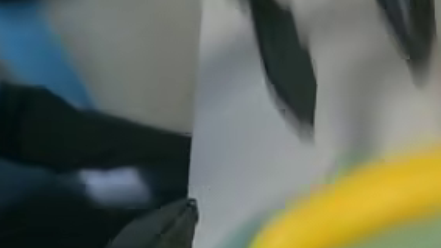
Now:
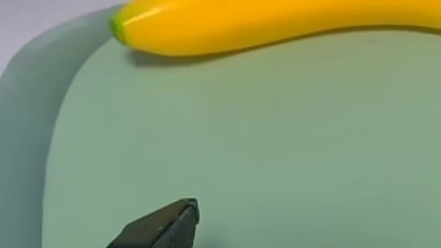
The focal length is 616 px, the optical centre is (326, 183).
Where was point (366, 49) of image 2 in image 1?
[433, 238]
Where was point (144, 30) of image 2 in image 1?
out of view
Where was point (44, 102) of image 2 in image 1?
out of view
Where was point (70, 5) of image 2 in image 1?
[236, 205]
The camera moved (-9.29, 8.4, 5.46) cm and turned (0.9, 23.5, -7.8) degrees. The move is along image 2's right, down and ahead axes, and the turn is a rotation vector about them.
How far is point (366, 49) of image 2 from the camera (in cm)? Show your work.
Match in image 1: (433, 238)
Lens distortion: small
Corrected for the turn = (433, 238) rotated by (-0.9, -23.5, 7.8) degrees = (168, 246)
Shift in x = 168 - 366 = -198 px
Pixels from centre = 168 - 326 = -158 px
Depth = (focal length × move right - pixels from centre × move ahead) / shift = (616 × (-9.29) - (-158) × 5.46) / (-198) = (-5722.64 - (-862.68)) / (-198) = -4859.96 / (-198) = 24.5 cm
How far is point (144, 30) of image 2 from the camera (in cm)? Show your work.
Match in image 1: out of view, so can't triangulate
Estimated depth ≈ 22.1 cm
